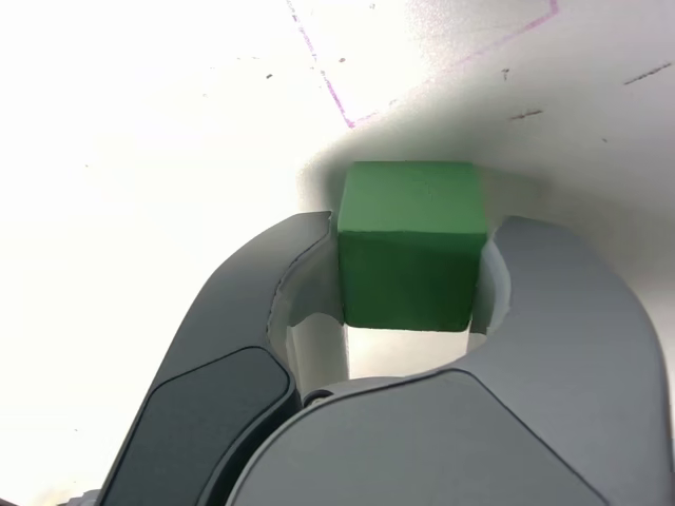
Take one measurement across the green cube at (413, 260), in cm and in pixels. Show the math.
True size ≈ 5.4 cm
Edges: (413, 161), (413, 330)
Size in pixels = 330 - 161 = 169 px
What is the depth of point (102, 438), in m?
0.32
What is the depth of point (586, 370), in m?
0.06
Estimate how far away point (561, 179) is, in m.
0.13
